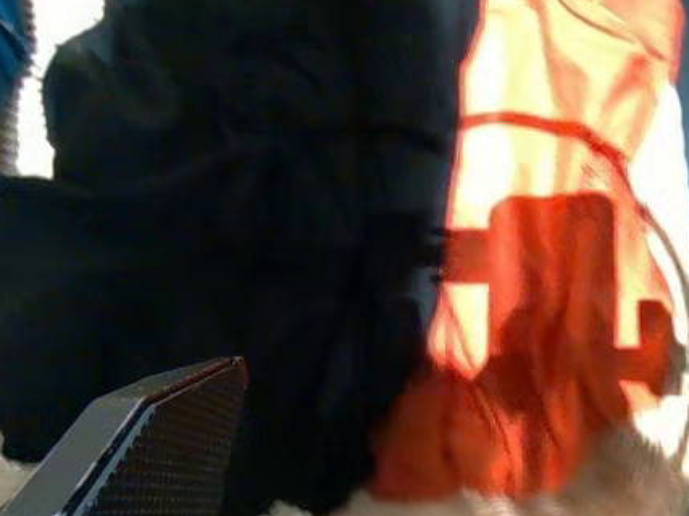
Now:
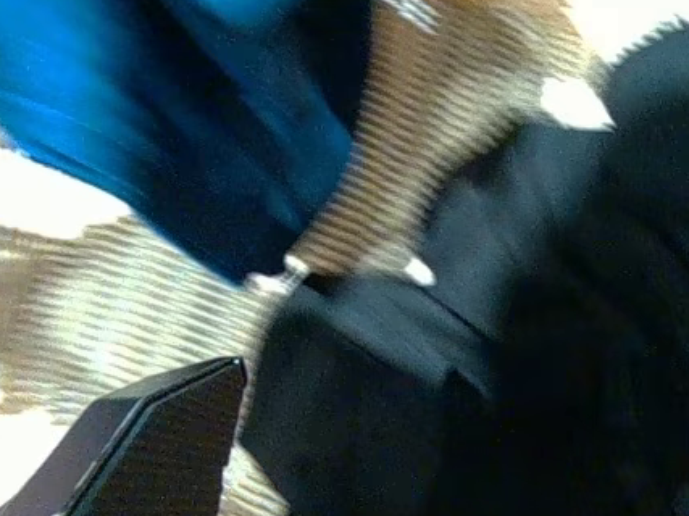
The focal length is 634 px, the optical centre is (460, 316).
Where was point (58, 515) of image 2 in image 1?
on the gripper
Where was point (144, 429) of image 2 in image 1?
on the gripper
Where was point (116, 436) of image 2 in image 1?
on the gripper
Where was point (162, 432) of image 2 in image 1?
on the gripper
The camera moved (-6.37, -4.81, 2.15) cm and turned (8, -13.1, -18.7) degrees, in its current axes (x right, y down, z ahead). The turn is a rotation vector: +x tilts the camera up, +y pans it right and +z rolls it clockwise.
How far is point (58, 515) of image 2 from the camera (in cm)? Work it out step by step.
In image 1: it moves with the camera, so can't triangulate
Estimated depth: about 6.6 cm
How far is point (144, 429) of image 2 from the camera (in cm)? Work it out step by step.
In image 1: it moves with the camera, so can't triangulate
Estimated depth: about 7.9 cm
